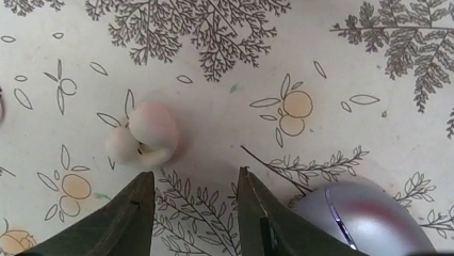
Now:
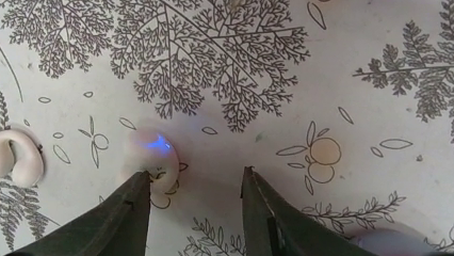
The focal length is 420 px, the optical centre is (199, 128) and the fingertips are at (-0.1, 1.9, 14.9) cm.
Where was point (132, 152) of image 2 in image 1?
[102, 99]
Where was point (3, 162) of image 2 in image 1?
out of view
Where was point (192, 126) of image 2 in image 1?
[167, 74]
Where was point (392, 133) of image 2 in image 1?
[362, 89]
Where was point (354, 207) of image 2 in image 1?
[320, 160]
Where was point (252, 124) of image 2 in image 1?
[228, 74]
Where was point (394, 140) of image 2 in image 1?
[363, 95]
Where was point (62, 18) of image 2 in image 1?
out of view
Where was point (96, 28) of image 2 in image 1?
out of view
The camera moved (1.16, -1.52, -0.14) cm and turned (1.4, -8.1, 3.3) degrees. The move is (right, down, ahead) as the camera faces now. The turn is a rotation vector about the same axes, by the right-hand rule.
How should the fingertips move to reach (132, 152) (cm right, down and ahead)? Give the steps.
Same point in image 1: (102, 99)
Lens distortion: small
With the camera's turn undone = (102, 99) rotated by (-1.4, 8.1, -3.3) degrees = (162, 114)
Parallax in y = 114 - 152 = -38 px
Pixels from centre = 114 - 128 = -14 px
Depth = (focal length * move down - pixels from centre * move ahead) / parallax = (420 * (-1.52) - (-14) * (-0.14)) / (-38) = (-638.4 - 1.96) / (-38) = -640.36 / (-38) = 16.9 cm
Right of the camera = (x - centre x) * depth / focal length = (132 - 199) * 16.9 / 420 = -2.7 cm
Down from the camera = (y - centre y) * depth / focal length = (152 - 128) * 16.9 / 420 = 1.0 cm
From the fingertips = (right, down, depth) - fingertips = (-2.7, 1.0, 16.9) - (-0.1, 1.9, 14.9) = (-2.6, -0.9, 2.0) cm
Between the fingers? no
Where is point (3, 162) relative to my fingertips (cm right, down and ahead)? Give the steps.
Same point in image 1: out of view, so can't triangulate
Depth ~ 17.5 cm
Right of the camera = (x - centre x) * depth / focal length = (3 - 199) * 17.5 / 420 = -8.2 cm
Down from the camera = (y - centre y) * depth / focal length = (162 - 128) * 17.5 / 420 = 1.4 cm
From the fingertips = (right, down, depth) - fingertips = (-8.2, 1.4, 17.5) - (-0.1, 1.9, 14.9) = (-8.1, -0.5, 2.6) cm
Between the fingers? no
